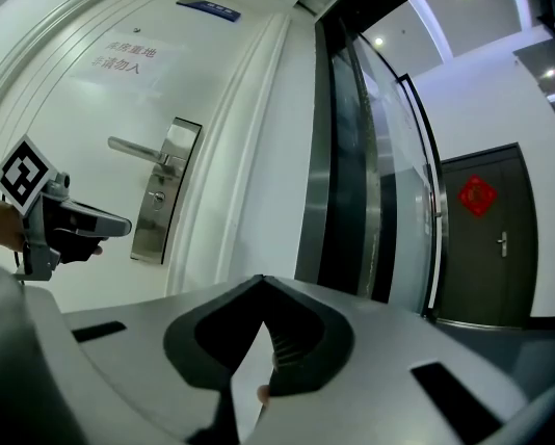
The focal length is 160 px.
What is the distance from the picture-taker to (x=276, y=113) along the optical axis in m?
0.39

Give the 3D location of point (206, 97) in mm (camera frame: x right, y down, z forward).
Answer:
(-186, -330, 313)

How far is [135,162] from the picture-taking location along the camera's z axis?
0.24 m

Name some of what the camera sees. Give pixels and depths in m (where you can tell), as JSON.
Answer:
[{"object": "dark door", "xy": [486, 236]}, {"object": "lock plate", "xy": [163, 194], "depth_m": 0.273}]

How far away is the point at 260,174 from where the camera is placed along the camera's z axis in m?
0.36

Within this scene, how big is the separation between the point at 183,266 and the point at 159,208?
0.422ft

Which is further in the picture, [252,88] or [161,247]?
[252,88]

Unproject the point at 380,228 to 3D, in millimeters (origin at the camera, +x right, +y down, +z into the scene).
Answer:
(224, 17, 314)

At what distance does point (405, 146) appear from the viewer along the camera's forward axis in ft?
1.64

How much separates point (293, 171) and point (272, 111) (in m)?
0.18

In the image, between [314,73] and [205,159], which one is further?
[314,73]

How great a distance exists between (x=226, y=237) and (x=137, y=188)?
8.61 inches

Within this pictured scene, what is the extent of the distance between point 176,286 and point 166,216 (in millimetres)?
146

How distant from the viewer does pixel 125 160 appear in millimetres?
231

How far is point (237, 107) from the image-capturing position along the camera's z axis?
315 mm

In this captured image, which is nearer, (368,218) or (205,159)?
(205,159)

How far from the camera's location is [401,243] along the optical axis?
0.40 meters

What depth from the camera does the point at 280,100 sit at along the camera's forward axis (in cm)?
39.2
